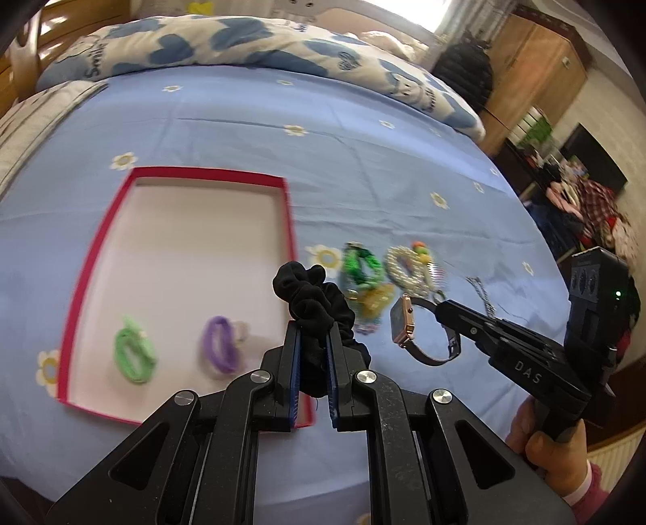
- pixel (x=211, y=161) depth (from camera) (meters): 0.325
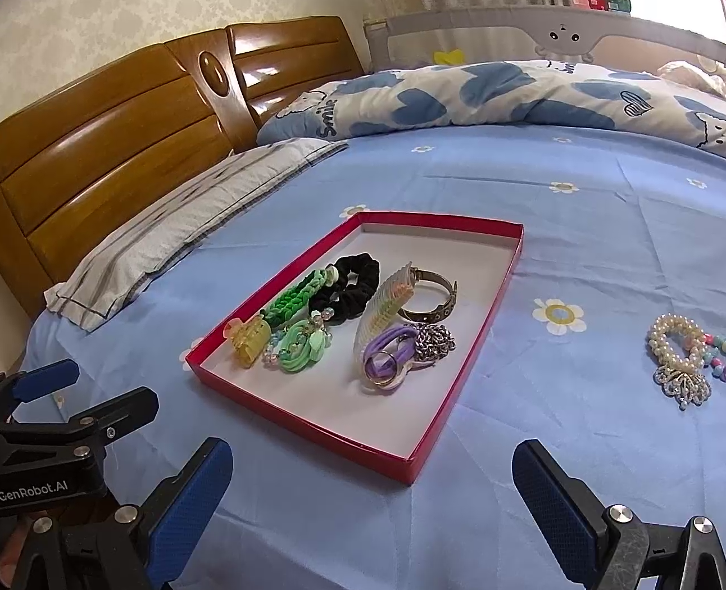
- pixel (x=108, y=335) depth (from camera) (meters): 0.399
